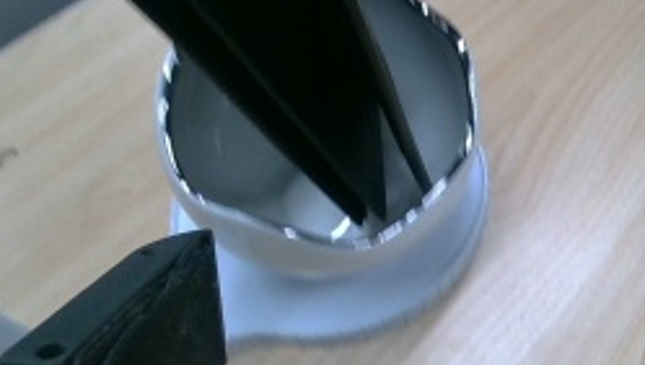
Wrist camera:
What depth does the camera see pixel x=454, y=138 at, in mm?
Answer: Roughly 251 mm.
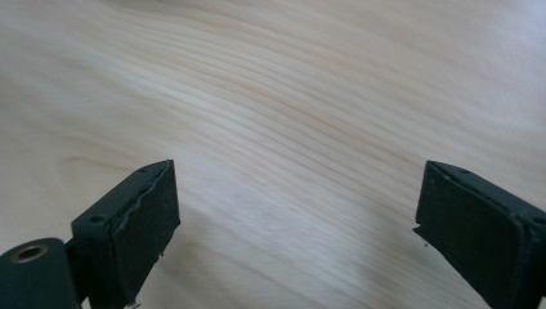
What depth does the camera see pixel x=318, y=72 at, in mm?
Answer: Roughly 147 mm.
